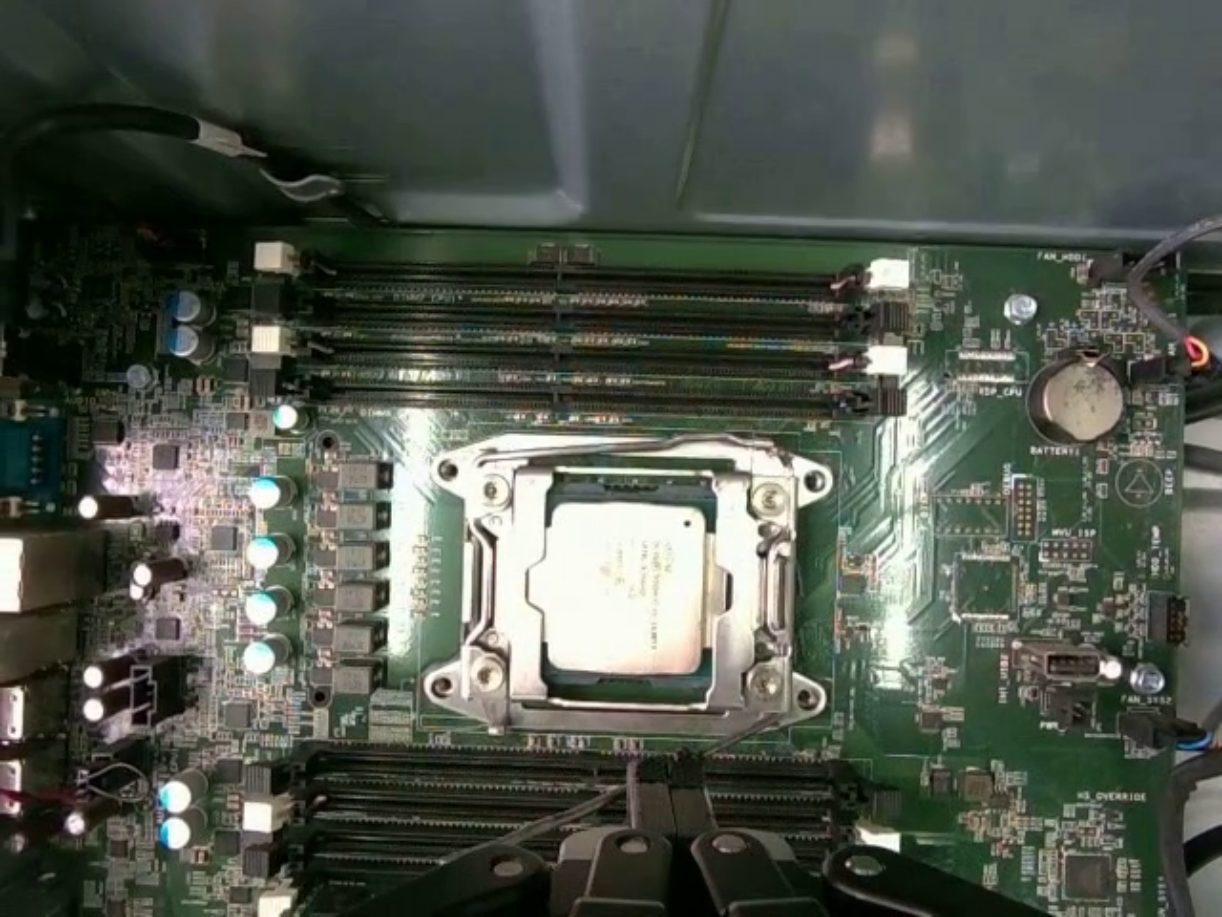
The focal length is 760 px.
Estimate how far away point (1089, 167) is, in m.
0.15
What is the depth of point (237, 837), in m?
0.20
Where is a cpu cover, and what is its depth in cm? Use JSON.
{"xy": [631, 469], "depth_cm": 19.1}
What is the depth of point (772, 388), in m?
0.19
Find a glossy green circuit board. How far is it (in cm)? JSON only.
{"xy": [955, 480], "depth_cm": 19.5}
